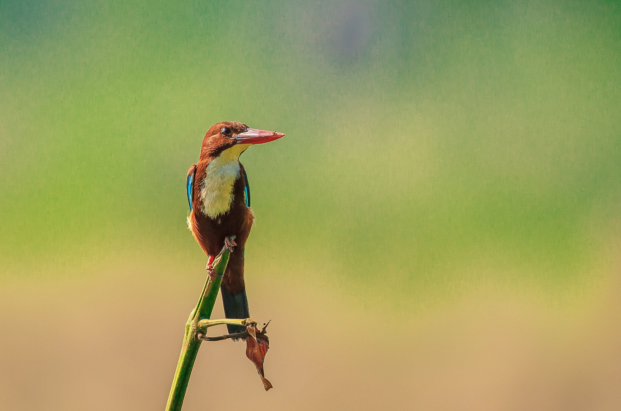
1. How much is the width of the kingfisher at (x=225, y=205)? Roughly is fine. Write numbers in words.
Seven centimetres.
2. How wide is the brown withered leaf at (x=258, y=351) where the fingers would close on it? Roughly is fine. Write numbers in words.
Two centimetres.
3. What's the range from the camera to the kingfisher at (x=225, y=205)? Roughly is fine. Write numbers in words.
Seventy-six centimetres.
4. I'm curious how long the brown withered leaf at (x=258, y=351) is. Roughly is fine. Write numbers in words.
Six centimetres.
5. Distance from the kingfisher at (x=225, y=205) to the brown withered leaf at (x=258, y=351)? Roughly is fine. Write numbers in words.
Twenty-one centimetres.
